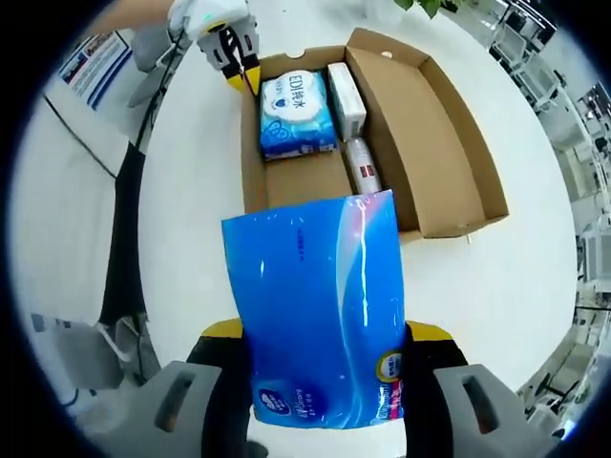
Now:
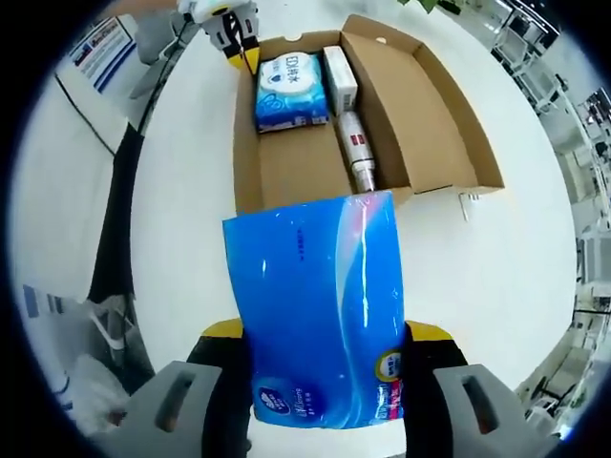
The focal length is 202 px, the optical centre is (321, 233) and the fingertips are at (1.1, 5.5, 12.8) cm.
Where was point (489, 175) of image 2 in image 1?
[495, 203]
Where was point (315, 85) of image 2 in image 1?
[321, 110]
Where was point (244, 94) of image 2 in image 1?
[248, 118]
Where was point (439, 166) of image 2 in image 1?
[447, 204]
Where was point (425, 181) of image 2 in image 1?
[433, 223]
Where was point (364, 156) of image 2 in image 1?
[373, 188]
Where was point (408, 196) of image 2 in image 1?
[416, 238]
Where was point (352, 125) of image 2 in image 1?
[361, 154]
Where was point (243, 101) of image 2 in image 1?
[247, 125]
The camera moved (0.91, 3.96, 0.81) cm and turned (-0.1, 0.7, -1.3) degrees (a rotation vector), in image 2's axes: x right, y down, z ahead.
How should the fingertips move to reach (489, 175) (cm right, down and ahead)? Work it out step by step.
Same point in image 1: (495, 203)
Lens distortion: too large to triangulate
Depth ≈ 19.4 cm
Right of the camera ≈ 22.7 cm
Down from the camera ≈ -7.9 cm
From the fingertips = (right, down, depth) - fingertips = (22.7, -7.9, 19.4) - (1.1, 5.5, 12.8) = (21.6, -13.4, 6.6) cm
Would closing now pinch that exact spot? no
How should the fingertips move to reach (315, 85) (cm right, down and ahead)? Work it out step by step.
Same point in image 1: (321, 110)
Lens distortion: too large to triangulate
Depth ≈ 21.2 cm
Right of the camera ≈ -0.8 cm
Down from the camera ≈ -19.3 cm
From the fingertips = (right, down, depth) - fingertips = (-0.8, -19.3, 21.2) - (1.1, 5.5, 12.8) = (-1.9, -24.8, 8.4) cm
Would closing now pinch that exact spot? no
